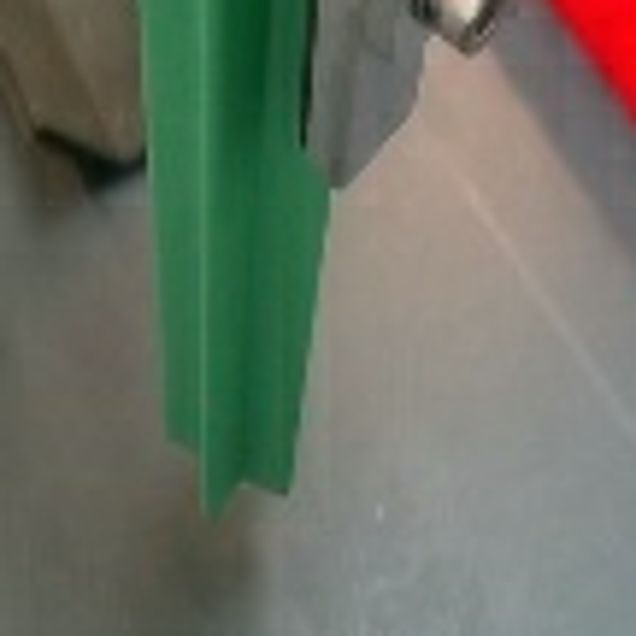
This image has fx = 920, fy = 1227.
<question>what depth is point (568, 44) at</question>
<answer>Approx. 13.8 in</answer>
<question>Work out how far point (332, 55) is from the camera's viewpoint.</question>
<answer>Approx. 4.7 in</answer>
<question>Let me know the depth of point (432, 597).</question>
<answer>Approx. 10.3 in</answer>
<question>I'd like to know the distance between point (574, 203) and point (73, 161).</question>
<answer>Approx. 6.7 in</answer>
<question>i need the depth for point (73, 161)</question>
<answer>Approx. 12.2 in</answer>
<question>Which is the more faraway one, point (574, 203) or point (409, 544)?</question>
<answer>Point (574, 203)</answer>
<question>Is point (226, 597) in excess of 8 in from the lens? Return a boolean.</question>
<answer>True</answer>
